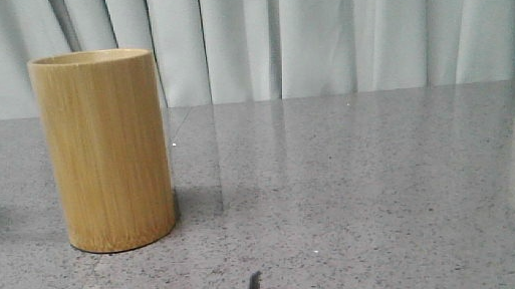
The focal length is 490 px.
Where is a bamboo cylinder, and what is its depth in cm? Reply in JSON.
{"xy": [96, 98], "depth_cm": 30.8}
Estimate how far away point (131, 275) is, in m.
0.320
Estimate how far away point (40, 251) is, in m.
0.363
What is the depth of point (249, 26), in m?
0.722
